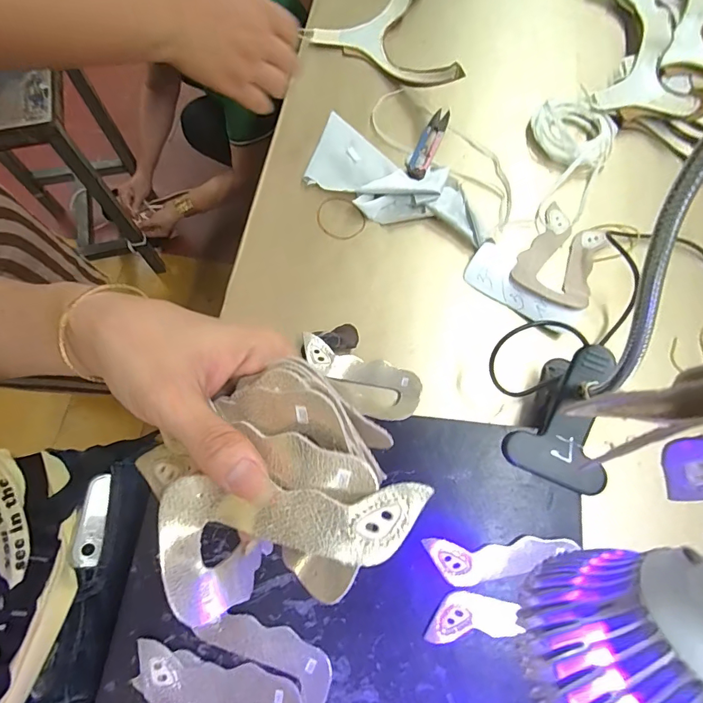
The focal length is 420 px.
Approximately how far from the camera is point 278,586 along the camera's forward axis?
0.935 ft

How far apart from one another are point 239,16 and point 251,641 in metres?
0.46

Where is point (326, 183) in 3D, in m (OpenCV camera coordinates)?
(-0.025, -0.164, 0.414)

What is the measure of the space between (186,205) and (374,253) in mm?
825

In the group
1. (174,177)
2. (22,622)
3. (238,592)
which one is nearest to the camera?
(238,592)

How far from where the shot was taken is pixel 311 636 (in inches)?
10.86

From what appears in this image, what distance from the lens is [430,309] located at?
0.39m

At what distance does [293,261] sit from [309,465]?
26.1 centimetres

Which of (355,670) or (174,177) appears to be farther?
(174,177)

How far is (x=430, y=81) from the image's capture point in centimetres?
43.3

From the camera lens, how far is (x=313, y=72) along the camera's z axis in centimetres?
47.1

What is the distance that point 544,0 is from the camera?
517mm

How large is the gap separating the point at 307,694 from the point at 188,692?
2.88 inches

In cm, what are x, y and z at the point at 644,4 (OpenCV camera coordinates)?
(33.9, -40.2, 49.1)

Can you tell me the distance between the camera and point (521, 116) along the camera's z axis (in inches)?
18.11

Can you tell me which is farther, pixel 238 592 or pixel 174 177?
pixel 174 177

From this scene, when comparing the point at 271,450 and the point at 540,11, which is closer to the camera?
the point at 271,450

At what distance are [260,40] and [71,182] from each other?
1.02 m

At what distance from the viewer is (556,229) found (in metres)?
0.41

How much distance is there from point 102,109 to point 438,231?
101.4cm

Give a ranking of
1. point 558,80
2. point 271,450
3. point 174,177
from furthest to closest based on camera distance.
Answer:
1. point 174,177
2. point 558,80
3. point 271,450

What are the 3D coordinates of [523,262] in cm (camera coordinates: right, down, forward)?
(15.8, -8.2, 38.9)

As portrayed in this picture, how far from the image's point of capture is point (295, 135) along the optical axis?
0.44m
